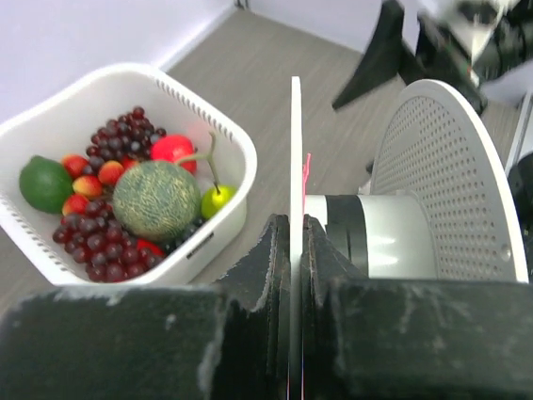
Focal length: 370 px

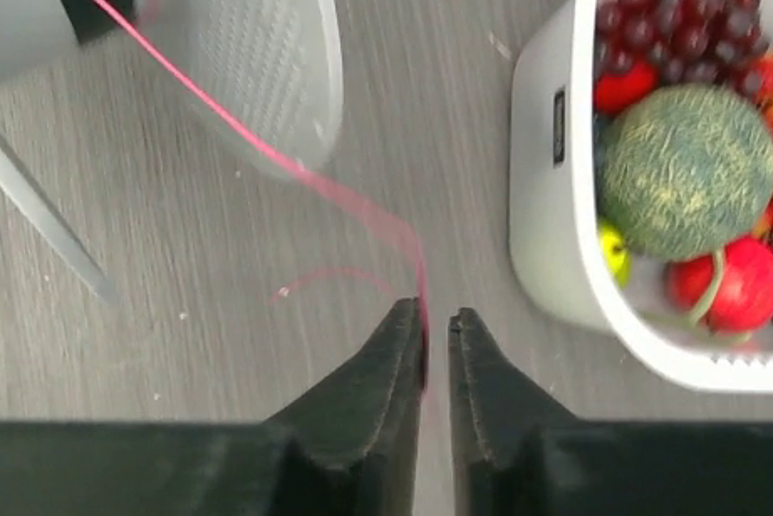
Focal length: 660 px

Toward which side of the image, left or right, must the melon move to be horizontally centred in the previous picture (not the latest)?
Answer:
right
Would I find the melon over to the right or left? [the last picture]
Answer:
right
